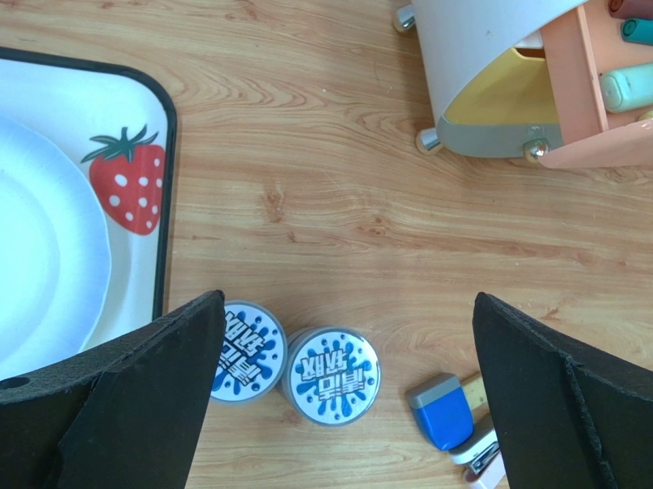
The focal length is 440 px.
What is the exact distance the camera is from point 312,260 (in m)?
0.369

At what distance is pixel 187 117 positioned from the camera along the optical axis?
366mm

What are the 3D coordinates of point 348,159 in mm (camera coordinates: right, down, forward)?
(20, -76, 394)

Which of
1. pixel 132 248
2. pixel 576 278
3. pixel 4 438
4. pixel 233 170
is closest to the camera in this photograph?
pixel 4 438

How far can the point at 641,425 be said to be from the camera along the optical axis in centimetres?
6.0

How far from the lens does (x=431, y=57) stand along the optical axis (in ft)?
1.069

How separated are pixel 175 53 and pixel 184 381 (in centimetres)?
33.7

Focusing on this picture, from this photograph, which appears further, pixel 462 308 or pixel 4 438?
pixel 462 308

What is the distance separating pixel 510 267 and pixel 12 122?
0.410 meters

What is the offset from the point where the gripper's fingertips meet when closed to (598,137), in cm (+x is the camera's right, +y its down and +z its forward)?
(12.5, -7.3, 5.7)

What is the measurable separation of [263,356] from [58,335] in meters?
0.127

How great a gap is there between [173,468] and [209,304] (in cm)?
4.5

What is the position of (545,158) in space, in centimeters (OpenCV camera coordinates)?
(11.6, -4.6, 22.7)

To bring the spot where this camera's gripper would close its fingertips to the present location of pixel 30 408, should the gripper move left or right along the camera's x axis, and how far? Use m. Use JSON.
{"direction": "left", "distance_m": 0.047}

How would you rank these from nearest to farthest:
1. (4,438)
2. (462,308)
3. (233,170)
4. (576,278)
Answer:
(4,438) < (233,170) < (462,308) < (576,278)

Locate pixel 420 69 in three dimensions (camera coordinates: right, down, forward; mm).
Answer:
(93, -172, 430)

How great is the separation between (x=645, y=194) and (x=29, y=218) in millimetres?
582

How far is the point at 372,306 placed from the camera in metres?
0.374

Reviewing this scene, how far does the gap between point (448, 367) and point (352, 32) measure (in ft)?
1.062

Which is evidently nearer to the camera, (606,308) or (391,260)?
(391,260)

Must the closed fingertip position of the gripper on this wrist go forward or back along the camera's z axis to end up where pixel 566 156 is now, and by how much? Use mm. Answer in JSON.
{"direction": "forward", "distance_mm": 71}

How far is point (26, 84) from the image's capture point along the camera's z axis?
0.337 meters

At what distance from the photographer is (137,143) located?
349 mm

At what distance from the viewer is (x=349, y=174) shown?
391mm

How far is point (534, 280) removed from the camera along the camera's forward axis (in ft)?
1.368

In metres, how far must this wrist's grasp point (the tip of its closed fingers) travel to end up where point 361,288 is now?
0.227

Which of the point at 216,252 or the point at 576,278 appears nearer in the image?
the point at 216,252
